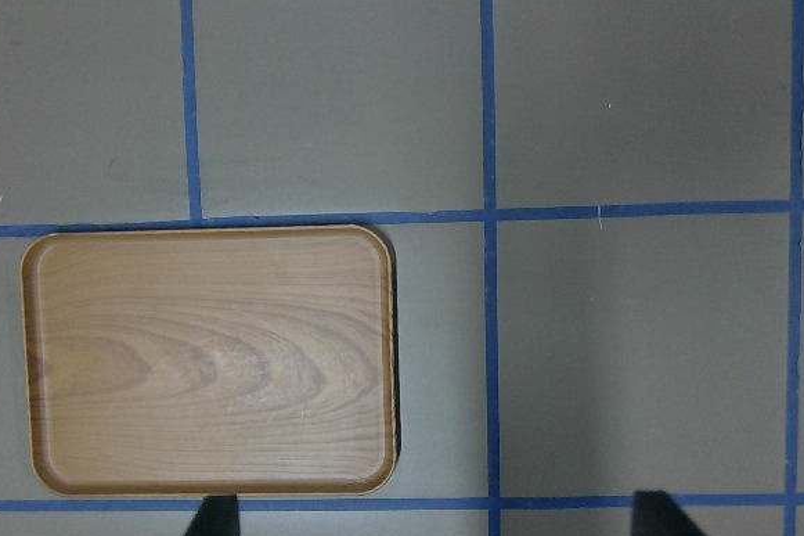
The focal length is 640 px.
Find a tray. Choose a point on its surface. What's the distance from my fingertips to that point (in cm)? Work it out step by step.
Where the fingertips would meet: at (431, 507), depth ≈ 16.0 cm
Tray: at (204, 362), depth ≈ 53.8 cm
Ahead = object depth - fingertip depth = 53.8 - 16.0 = 37.8 cm
Right of the fingertips ≈ -16.3 cm
Down from the fingertips ≈ 1.5 cm
Distance = sqrt(ahead^2 + right^2 + down^2) = sqrt(37.8^2 + (-16.3)^2 + 1.5^2) = 41.2 cm
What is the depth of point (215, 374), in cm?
53.9
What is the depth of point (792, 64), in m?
0.502
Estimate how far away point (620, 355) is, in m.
0.523
